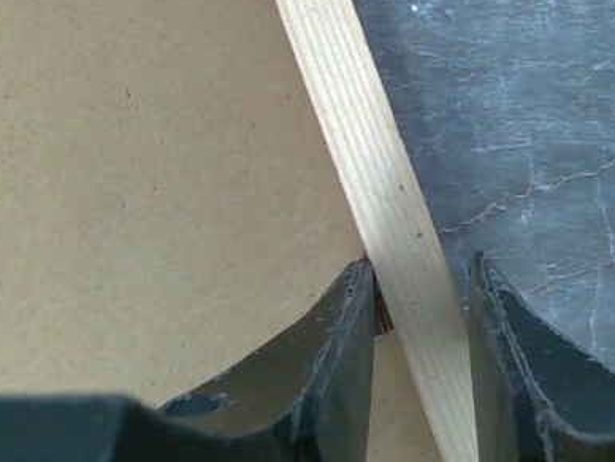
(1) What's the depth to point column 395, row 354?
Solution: About 16.5 cm
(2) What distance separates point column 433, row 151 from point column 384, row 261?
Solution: About 2.9 cm
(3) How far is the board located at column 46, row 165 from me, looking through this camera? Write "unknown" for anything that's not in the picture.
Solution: About 17.1 cm
